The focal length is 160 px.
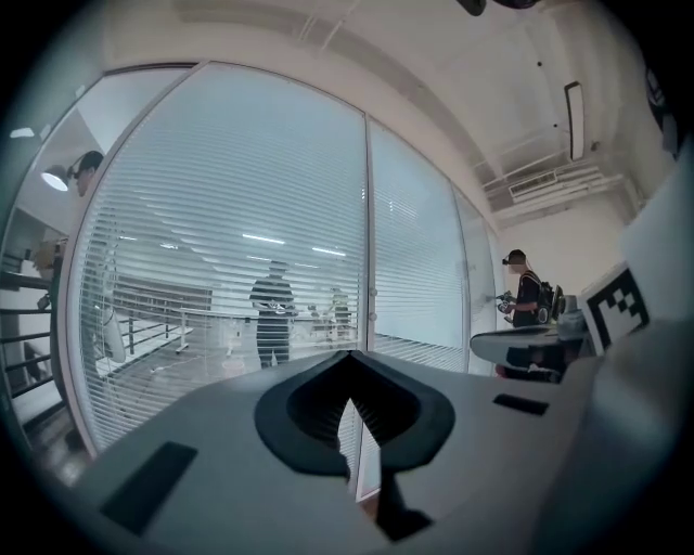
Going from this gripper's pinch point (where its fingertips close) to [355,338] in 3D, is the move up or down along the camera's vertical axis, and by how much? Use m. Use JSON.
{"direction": "down", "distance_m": 0.172}

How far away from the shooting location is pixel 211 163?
0.37 metres

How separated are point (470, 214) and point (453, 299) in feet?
3.87

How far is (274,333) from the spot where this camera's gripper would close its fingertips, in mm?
406

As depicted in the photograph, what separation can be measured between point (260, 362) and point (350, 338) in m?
0.30

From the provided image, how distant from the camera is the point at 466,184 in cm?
172.1

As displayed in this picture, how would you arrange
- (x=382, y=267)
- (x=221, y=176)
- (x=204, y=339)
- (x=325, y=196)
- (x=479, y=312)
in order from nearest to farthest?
(x=204, y=339) → (x=221, y=176) → (x=325, y=196) → (x=382, y=267) → (x=479, y=312)

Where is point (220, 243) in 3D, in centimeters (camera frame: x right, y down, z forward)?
(-35.1, -9.1, 38.2)

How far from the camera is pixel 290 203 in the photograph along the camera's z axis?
506mm

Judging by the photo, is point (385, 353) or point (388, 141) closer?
point (385, 353)

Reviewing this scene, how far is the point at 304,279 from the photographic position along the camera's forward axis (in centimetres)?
50.5

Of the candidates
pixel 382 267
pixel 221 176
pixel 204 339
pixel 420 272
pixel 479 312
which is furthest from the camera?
pixel 479 312

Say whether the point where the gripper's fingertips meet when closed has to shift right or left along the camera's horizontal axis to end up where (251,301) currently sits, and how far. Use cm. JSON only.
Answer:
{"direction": "left", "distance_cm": 27.6}

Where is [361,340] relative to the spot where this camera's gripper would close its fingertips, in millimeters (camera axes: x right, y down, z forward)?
(43, 185, 467)

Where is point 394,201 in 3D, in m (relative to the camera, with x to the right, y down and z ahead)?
(0.242, -0.394, 0.795)

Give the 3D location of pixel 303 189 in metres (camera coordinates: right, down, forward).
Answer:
(-0.160, -0.313, 0.536)

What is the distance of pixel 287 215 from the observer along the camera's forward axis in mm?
498

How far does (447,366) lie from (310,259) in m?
1.05

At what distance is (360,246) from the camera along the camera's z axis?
638 millimetres

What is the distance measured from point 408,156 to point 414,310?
105.7 cm

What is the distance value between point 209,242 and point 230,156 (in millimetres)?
307

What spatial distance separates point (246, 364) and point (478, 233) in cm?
227.8

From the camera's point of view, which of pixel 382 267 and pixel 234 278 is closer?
pixel 234 278

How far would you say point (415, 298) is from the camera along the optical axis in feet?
2.53

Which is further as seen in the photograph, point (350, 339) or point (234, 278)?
point (350, 339)

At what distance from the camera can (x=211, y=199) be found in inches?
14.63

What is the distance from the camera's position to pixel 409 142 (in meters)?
1.05
